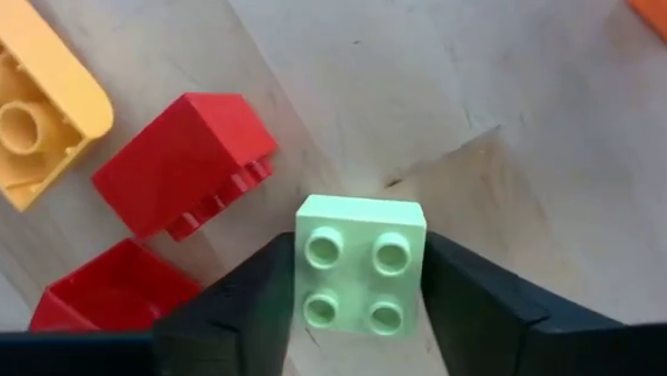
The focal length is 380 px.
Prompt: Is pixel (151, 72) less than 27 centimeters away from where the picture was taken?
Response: yep

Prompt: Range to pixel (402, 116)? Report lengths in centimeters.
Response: The depth is 10.3 centimeters.

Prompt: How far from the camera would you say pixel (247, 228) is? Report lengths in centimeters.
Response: Pixel (247, 228) sits about 11.6 centimeters away.

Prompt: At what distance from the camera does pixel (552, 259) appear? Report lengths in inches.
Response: About 4.2 inches.

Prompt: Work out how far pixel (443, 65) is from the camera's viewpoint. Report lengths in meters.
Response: Depth: 0.099 meters.

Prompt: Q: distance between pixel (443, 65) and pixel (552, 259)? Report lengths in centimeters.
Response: Somewhere around 6.1 centimeters.

